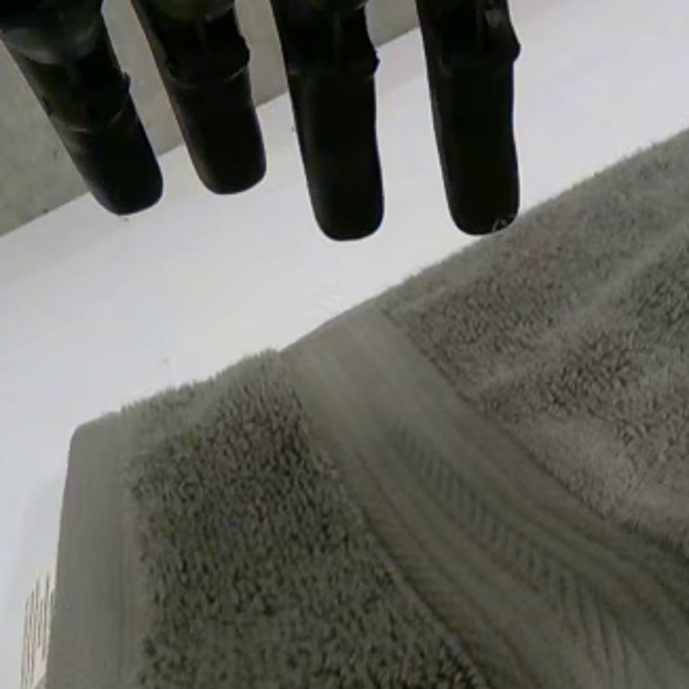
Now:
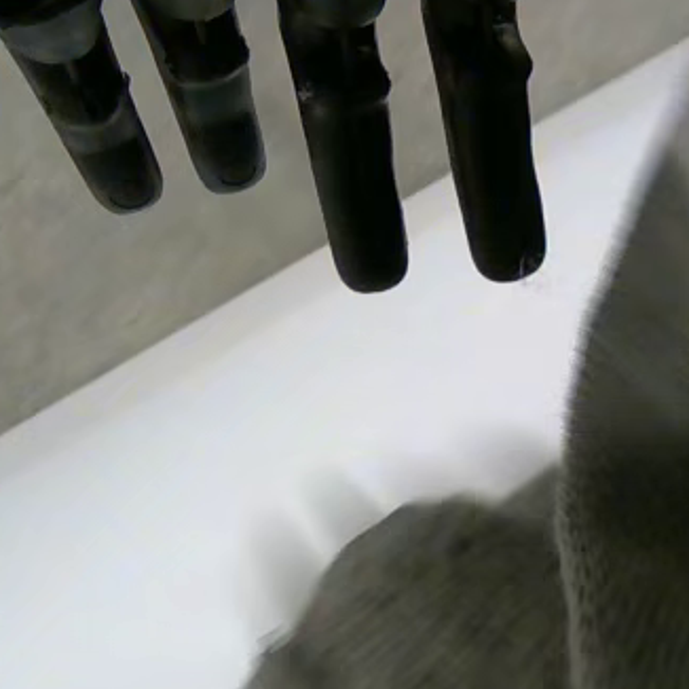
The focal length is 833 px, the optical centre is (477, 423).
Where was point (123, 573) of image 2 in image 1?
[238, 320]
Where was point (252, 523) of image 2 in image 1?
[363, 276]
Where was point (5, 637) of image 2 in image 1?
[130, 371]
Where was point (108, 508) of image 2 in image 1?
[192, 276]
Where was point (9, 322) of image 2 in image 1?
[23, 114]
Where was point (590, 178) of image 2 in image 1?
[602, 21]
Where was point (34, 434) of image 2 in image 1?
[58, 227]
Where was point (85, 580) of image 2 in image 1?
[197, 327]
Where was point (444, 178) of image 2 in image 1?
hidden
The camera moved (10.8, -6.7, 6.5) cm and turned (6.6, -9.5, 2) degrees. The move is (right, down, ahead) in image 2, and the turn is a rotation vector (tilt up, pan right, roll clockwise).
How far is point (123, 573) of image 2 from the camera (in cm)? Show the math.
Match in image 1: (238, 320)
Lens distortion: small
With the camera's turn undone = (238, 320) rotated by (-6.6, 9.5, -2) degrees = (382, 424)
Parallax in x = 382 − 123 = 259 px
Pixels from centre = 382 − 477 = -95 px
Depth = (focal length × move right − pixels from centre × move ahead) ÷ parallax = (833 × 10.8 − (-95) × 6.5) ÷ 259 = (8996.4 − (-617.5)) ÷ 259 = 9613.9 ÷ 259 = 37.1 cm
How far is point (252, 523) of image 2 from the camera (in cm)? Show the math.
Match in image 1: (363, 276)
Lens distortion: small
With the camera's turn undone = (363, 276) rotated by (-6.6, 9.5, -2) degrees = (499, 376)
Parallax in x = 499 − 252 = 247 px
Pixels from centre = 499 − 477 = 22 px
Depth = (focal length × move right − pixels from centre × move ahead) ÷ parallax = (833 × 10.8 − 22 × 6.5) ÷ 247 = (8996.4 − 143) ÷ 247 = 8853.4 ÷ 247 = 35.8 cm
